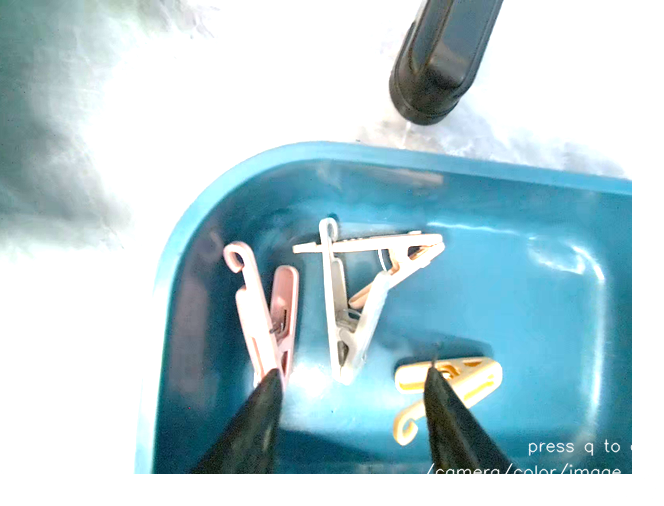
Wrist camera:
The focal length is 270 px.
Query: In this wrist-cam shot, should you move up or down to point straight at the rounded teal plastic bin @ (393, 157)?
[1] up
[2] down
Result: [1] up
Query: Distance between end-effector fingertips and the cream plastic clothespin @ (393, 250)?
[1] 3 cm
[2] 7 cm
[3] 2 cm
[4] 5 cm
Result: [2] 7 cm
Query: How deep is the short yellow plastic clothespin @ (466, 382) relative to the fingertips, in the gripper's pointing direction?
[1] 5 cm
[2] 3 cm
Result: [2] 3 cm
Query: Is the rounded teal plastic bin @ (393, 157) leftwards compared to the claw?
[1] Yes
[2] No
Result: [2] No
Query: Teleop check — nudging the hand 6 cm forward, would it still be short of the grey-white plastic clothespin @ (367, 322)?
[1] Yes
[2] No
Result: [2] No
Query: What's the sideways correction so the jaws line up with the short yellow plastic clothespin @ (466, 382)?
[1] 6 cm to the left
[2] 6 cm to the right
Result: [2] 6 cm to the right
